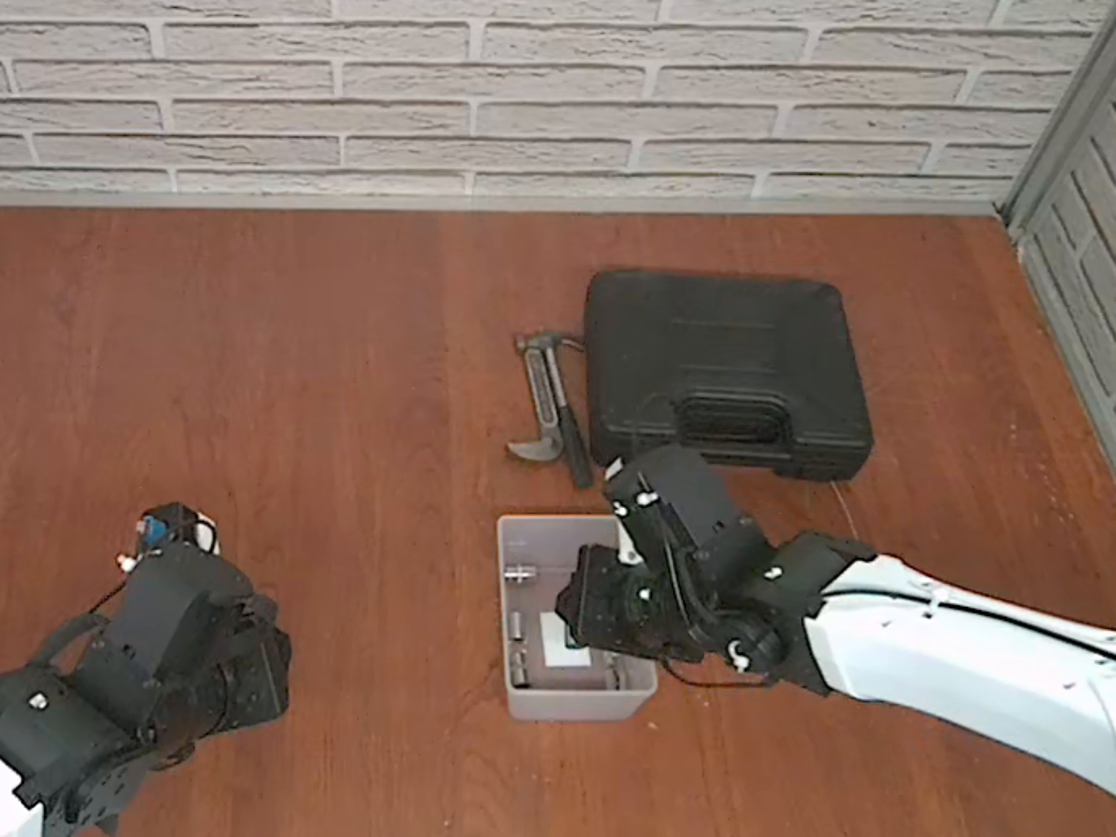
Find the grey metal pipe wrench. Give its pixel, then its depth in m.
(562, 440), 1.038 m
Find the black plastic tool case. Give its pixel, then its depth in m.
(685, 369), 1.038 m
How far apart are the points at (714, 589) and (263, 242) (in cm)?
65.4
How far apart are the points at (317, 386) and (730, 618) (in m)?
0.518
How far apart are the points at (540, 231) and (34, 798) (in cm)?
80.8
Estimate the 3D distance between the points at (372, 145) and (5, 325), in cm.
40.7
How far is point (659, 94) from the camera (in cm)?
116.9
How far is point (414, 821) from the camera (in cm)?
84.7
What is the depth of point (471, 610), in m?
0.950
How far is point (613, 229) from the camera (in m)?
1.219
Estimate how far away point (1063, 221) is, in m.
1.216
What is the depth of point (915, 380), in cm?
110.4
